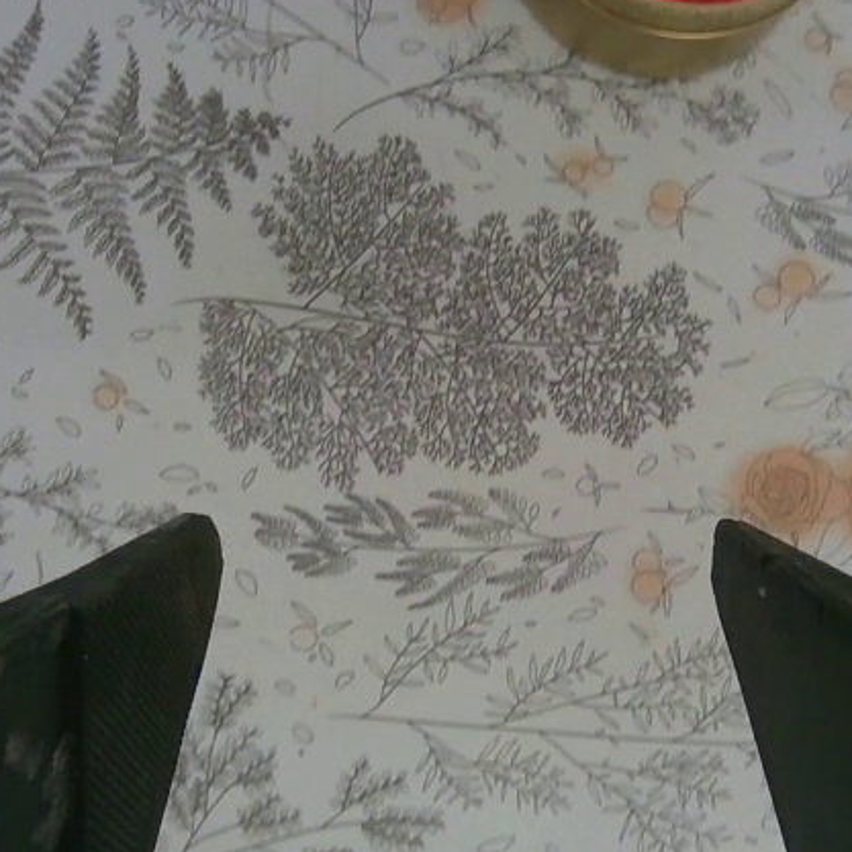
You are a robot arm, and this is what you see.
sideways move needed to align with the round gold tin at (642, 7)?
4.7cm right, roughly.

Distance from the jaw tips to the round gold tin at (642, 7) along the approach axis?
14.3cm from the fingertips.

